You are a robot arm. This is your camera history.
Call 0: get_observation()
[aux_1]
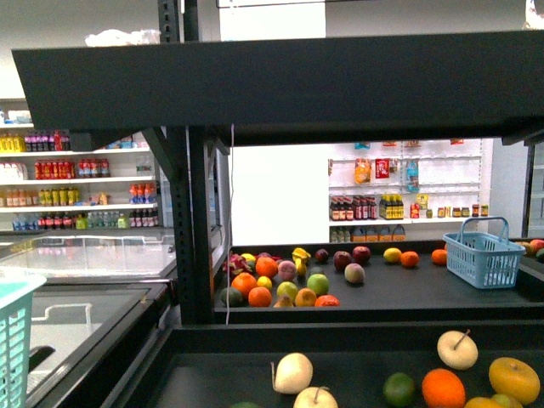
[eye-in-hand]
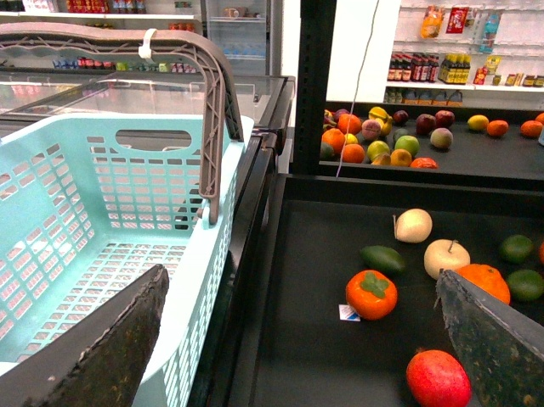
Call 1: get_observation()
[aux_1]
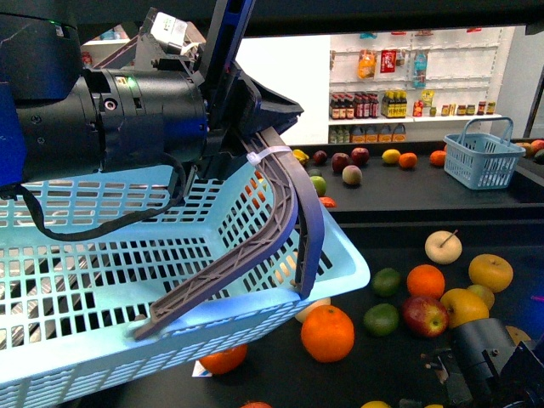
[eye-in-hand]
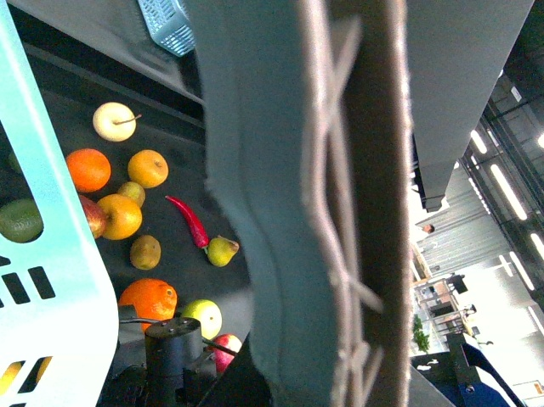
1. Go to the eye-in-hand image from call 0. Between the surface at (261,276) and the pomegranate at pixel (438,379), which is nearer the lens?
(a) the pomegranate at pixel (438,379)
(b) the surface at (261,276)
(a) the pomegranate at pixel (438,379)
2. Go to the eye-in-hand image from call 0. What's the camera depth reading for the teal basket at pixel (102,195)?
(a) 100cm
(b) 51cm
(b) 51cm
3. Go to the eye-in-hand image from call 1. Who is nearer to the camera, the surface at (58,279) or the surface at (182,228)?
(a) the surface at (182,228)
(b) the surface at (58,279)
(b) the surface at (58,279)
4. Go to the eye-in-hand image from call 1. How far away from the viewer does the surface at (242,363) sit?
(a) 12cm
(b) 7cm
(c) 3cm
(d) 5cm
(b) 7cm
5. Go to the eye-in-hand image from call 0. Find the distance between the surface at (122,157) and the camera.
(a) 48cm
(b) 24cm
(a) 48cm
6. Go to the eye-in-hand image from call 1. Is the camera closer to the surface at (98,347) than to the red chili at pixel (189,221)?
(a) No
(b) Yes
(b) Yes
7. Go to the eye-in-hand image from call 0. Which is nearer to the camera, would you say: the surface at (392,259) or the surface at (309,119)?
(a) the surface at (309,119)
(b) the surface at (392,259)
(b) the surface at (392,259)
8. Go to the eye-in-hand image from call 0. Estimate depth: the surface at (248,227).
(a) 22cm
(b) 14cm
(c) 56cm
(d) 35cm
(c) 56cm
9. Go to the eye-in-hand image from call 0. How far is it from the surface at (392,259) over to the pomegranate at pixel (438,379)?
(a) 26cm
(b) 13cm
(a) 26cm
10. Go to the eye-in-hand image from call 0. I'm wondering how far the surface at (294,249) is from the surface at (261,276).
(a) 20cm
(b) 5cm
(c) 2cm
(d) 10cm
(a) 20cm
